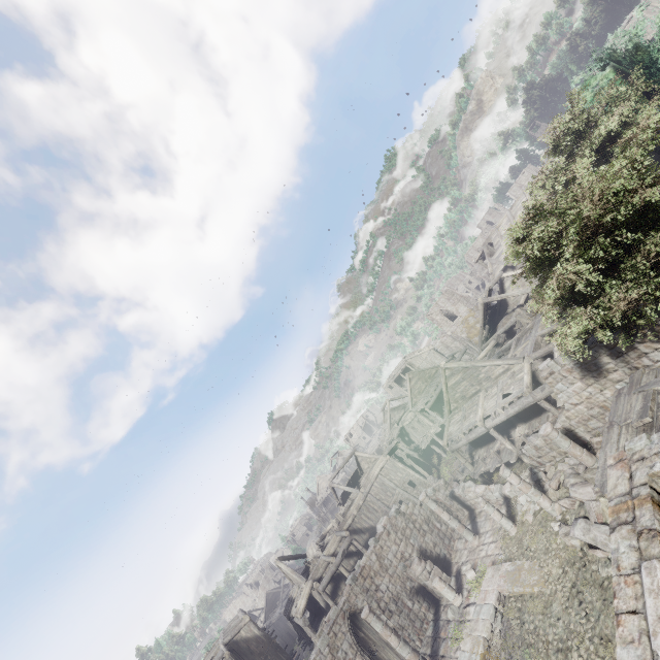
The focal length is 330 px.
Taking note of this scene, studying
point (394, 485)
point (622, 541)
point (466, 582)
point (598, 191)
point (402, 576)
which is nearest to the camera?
point (622, 541)

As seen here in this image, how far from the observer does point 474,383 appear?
898 inches

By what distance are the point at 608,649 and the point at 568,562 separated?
3335mm

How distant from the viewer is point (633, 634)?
3219mm

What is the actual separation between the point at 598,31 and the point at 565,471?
90941 mm

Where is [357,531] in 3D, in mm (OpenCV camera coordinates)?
(2624, 19359, 31688)

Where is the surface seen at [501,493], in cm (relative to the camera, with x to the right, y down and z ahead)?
(1057, 1006, 2031)

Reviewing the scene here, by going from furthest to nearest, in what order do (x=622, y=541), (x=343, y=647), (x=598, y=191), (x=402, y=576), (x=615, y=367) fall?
(x=402, y=576) → (x=343, y=647) → (x=615, y=367) → (x=598, y=191) → (x=622, y=541)

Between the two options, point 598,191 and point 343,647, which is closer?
point 598,191

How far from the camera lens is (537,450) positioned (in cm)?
1681

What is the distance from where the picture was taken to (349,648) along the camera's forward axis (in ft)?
56.2

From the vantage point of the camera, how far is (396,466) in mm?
36188

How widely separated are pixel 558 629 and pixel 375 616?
819 centimetres

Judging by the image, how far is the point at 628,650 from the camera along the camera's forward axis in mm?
3180

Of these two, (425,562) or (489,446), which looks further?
(489,446)

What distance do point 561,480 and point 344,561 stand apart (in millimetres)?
22451

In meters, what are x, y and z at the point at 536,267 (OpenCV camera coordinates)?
(8.02, -2.42, 12.80)

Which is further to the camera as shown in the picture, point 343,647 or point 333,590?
point 333,590

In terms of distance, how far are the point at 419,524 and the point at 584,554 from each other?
11449 millimetres

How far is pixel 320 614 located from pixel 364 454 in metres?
15.3

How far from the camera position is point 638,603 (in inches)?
132

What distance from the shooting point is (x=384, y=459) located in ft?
120

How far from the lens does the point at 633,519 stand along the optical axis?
3957 mm
